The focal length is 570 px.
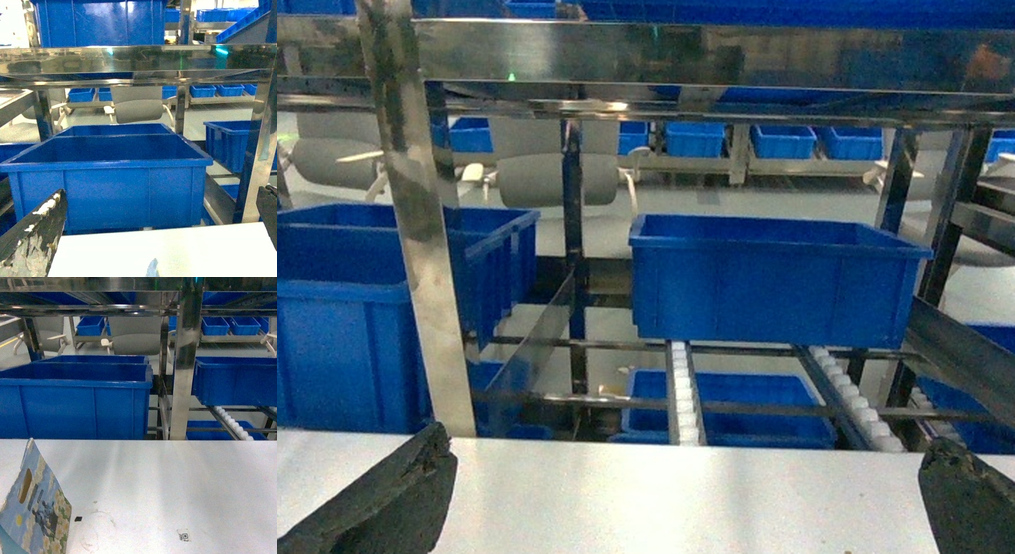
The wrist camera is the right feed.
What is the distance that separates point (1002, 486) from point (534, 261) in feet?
3.741

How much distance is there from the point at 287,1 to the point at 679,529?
69.7cm

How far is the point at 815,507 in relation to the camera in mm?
452

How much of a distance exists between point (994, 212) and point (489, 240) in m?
0.835

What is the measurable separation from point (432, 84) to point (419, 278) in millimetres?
145

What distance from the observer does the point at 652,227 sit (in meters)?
1.121

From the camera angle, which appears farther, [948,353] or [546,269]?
[546,269]

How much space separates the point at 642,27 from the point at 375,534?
0.357 m

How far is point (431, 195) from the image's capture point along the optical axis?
0.421 metres

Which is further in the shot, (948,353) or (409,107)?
(948,353)

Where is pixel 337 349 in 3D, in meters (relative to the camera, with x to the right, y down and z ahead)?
(-0.312, 0.073, 0.568)

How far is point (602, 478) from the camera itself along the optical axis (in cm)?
47.6

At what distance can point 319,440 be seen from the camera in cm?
50.3

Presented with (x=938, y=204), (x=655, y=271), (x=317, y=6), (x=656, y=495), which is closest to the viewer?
(x=656, y=495)

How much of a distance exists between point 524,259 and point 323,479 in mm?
677

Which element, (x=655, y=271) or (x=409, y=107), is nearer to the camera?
(x=409, y=107)

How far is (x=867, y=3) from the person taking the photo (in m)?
0.371

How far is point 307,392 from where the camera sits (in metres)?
0.585

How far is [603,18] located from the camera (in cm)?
39.4

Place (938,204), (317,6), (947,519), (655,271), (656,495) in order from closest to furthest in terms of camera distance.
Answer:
(947,519), (656,495), (317,6), (655,271), (938,204)

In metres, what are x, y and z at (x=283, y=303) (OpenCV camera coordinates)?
(-0.358, 0.026, 0.556)

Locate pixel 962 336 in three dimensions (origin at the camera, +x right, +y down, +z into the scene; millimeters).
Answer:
(487, 91, 880)

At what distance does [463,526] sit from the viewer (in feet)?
1.399
